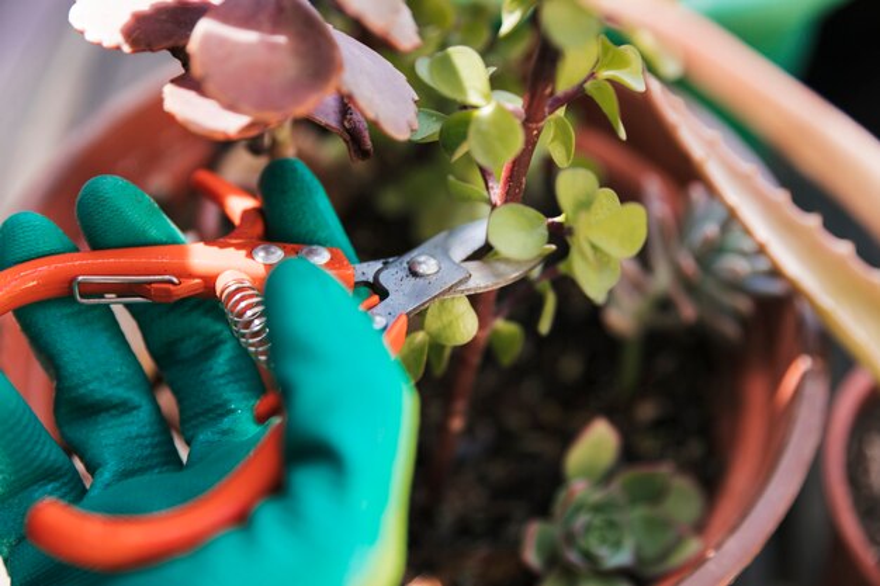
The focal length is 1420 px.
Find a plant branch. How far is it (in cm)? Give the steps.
Location: (530, 121)
Endpoints: (509, 201), (548, 42)
Span in pixels = √((548 - 509)² + (201 - 42)²) = 164 px
True span ≈ 4.9 cm
Depth = focal length × true span / span in pixels = 1420 × 4.9 / 164 = 42.4 cm
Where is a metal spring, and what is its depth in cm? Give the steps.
Location: (246, 316)
Endpoints: (232, 280), (264, 364)
Span in pixels = √((264 - 232)² + (364 - 280)²) = 90 px
True span ≈ 2.5 cm
Depth = focal length × true span / span in pixels = 1420 × 2.5 / 90 = 39.4 cm
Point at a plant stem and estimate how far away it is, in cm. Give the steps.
Location: (461, 394)
Endpoints: (433, 500), (489, 293)
Span in pixels = √((489 - 433)² + (500 - 293)²) = 214 px
True span ≈ 8.0 cm
Depth = focal length × true span / span in pixels = 1420 × 8.0 / 214 = 53.1 cm
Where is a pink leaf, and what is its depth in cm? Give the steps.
Location: (207, 113)
Endpoints: (162, 90), (255, 135)
Span in pixels = √((255 - 162)² + (135 - 90)²) = 103 px
True span ≈ 2.7 cm
Depth = focal length × true span / span in pixels = 1420 × 2.7 / 103 = 37.2 cm
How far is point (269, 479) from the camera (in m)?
0.35
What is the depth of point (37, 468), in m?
0.41
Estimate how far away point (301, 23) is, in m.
0.37
